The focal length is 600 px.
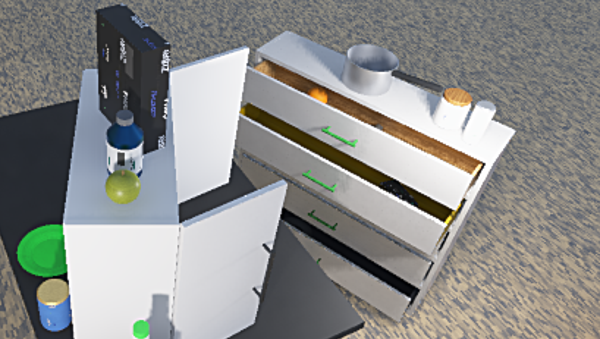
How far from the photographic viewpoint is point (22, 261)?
145.0cm

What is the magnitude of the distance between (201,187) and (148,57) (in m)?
0.778

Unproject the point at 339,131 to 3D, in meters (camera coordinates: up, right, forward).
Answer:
(0.125, 0.121, 2.019)

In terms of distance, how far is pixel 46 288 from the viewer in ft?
4.282

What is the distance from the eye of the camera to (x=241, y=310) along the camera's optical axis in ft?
4.585

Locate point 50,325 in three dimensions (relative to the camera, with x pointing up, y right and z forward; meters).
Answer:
(-0.362, -0.573, 1.331)

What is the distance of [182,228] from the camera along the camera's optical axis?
104.9 centimetres

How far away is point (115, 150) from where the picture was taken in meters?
1.044

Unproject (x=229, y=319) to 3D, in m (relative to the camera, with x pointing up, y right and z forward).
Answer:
(-0.341, -0.163, 1.387)

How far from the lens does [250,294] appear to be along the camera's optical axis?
137.5 centimetres

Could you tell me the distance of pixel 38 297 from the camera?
1286mm

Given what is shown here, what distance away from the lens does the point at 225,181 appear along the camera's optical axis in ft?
5.965

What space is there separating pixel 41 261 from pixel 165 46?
0.771 meters

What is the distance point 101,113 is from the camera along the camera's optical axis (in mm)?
1229
